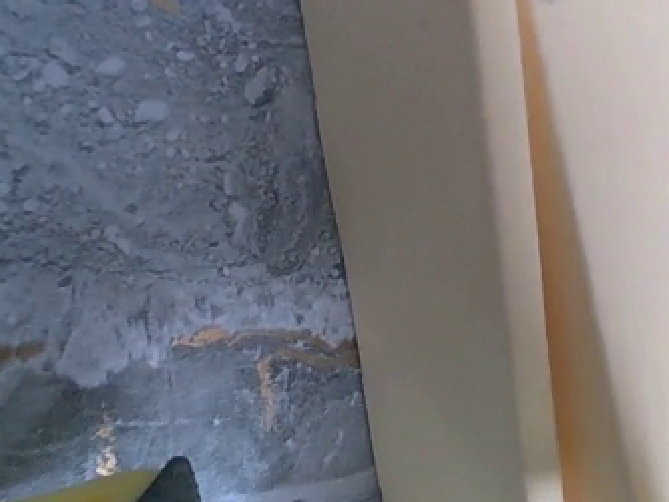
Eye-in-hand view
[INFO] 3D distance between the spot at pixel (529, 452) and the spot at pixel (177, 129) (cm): 6
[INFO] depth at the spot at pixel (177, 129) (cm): 11
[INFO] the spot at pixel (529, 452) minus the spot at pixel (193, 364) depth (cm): -2
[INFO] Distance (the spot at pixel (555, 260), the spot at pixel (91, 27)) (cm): 6
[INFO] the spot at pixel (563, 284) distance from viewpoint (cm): 9
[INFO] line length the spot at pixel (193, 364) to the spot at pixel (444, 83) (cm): 6
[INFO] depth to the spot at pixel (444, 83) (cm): 9
